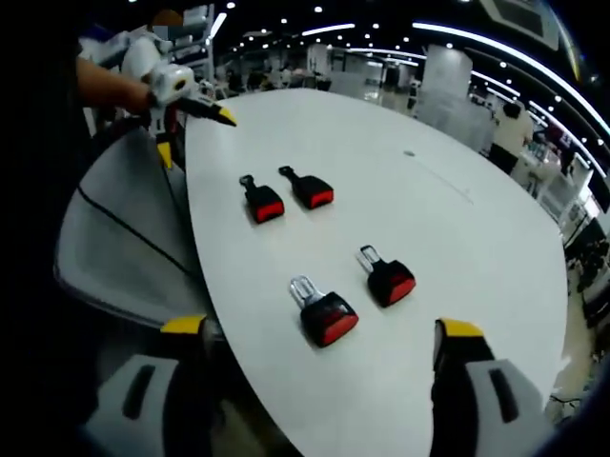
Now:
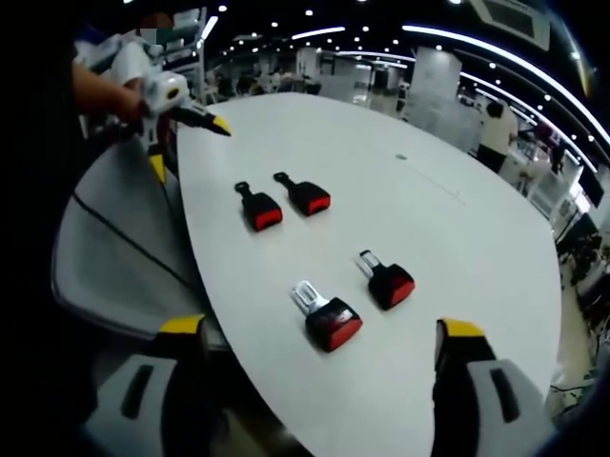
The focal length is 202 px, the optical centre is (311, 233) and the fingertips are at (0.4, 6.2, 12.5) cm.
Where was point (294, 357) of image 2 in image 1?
[290, 352]
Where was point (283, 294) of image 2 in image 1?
[282, 287]
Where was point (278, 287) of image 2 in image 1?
[278, 280]
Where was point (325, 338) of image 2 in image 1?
[319, 333]
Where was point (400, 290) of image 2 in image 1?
[399, 288]
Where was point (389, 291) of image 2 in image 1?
[388, 288]
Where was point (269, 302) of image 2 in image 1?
[267, 295]
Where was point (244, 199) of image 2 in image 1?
[247, 192]
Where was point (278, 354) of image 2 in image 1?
[273, 347]
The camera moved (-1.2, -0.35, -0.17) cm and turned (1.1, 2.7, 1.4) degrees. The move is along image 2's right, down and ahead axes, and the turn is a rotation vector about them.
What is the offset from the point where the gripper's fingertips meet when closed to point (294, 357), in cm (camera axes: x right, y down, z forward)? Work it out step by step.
In image 1: (290, 352)
Lens distortion: too large to triangulate
Depth by eye ≈ 18.7 cm
Right of the camera ≈ -1.8 cm
Down from the camera ≈ 13.3 cm
From the fingertips = (right, down, depth) - fingertips = (-1.8, 13.3, 18.7) - (0.4, 6.2, 12.5) = (-2.2, 7.1, 6.2) cm
Between the fingers? no
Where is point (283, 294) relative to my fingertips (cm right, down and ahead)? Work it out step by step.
In image 1: (282, 287)
Lens distortion: small
With the camera's turn undone = (282, 287) rotated by (-1.1, -2.7, -1.4) degrees = (273, 292)
Shift in x = 273 - 283 = -10 px
Pixels from centre = 273 - 311 = -38 px
Depth = (focal length × move right - pixels from centre × move ahead) / shift = (202 × (-1.2) - (-38) × (-0.17)) / (-10) = (-242.4 - 6.46) / (-10) = -248.86 / (-10) = 24.9 cm
Right of the camera ≈ -3.6 cm
Down from the camera ≈ 7.8 cm
From the fingertips = (right, down, depth) - fingertips = (-3.6, 7.8, 24.9) - (0.4, 6.2, 12.5) = (-4.0, 1.6, 12.4) cm
Between the fingers? no
